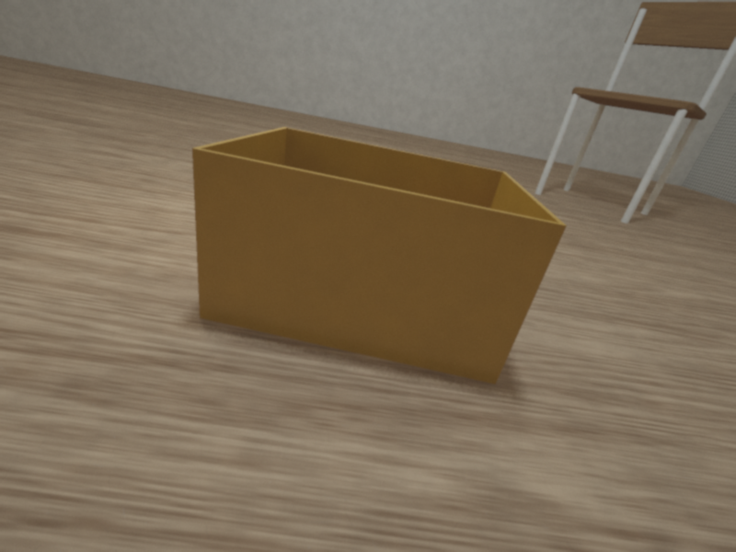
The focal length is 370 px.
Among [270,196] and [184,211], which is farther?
[184,211]

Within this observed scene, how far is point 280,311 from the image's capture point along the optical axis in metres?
0.467

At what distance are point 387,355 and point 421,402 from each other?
77mm

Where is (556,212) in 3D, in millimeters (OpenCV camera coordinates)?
(753, -256, 1462)

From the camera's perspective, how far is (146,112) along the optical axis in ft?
6.044

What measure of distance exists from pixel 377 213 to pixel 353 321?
0.143 m

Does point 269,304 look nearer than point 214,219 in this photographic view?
No

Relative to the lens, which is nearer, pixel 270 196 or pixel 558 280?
pixel 270 196

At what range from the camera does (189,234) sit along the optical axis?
2.317 feet

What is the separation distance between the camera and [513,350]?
1.801 ft

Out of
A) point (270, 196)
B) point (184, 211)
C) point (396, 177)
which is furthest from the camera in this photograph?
point (184, 211)

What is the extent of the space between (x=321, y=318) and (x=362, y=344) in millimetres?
63

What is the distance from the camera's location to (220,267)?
17.67 inches

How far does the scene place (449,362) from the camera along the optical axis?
1.538 feet

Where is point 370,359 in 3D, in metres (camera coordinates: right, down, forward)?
(0.003, 0.108, 0.475)

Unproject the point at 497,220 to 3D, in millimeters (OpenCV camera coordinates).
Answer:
(135, -58, 381)

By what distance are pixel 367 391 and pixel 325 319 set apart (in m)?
0.103

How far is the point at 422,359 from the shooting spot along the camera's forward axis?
1.547 ft

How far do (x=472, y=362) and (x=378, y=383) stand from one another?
0.124 metres

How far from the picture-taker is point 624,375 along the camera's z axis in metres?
0.542

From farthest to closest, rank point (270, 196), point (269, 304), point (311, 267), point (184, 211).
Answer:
point (184, 211) > point (269, 304) > point (311, 267) > point (270, 196)

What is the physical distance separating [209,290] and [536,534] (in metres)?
0.430

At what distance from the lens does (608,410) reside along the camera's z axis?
1.534 feet
